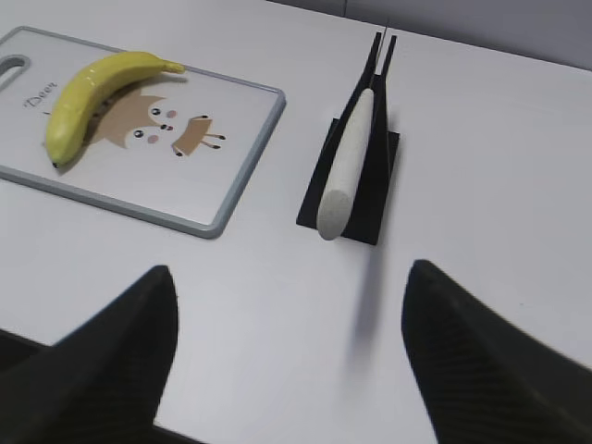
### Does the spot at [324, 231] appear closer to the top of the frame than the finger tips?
Yes.

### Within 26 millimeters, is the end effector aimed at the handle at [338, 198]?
no

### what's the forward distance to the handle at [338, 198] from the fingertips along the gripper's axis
I'd say 143 millimeters.

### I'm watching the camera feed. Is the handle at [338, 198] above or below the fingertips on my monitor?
The handle at [338, 198] appears above the fingertips in the image.

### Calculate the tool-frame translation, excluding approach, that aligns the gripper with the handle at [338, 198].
It's 29 millimeters right and 33 millimeters down in the gripper's frame.

